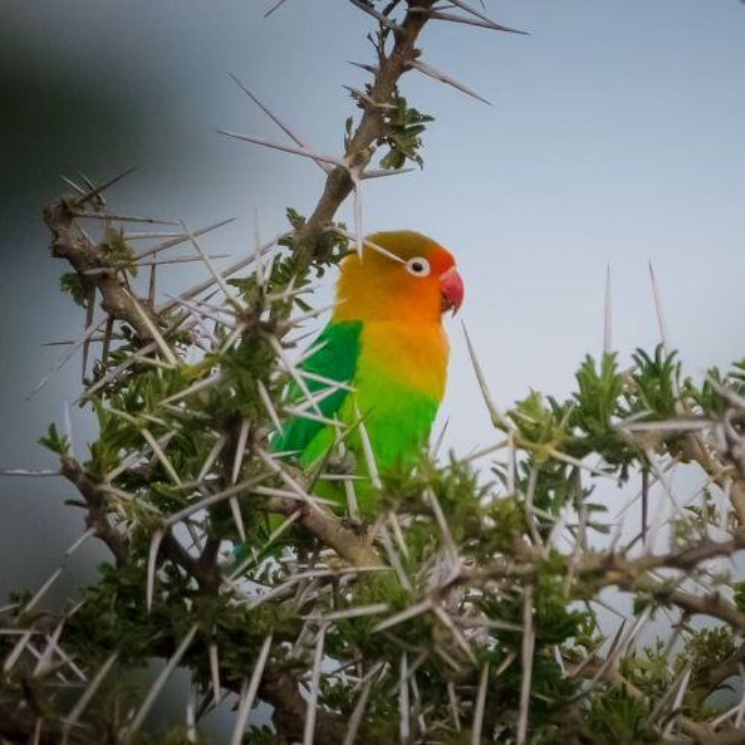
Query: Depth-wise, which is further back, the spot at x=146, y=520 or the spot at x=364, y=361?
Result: the spot at x=364, y=361
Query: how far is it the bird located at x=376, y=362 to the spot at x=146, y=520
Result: 26.9 centimetres
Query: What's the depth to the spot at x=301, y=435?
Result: 66.6 centimetres
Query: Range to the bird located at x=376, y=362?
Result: 69.8 centimetres
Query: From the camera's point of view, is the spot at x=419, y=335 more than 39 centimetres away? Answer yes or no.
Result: yes
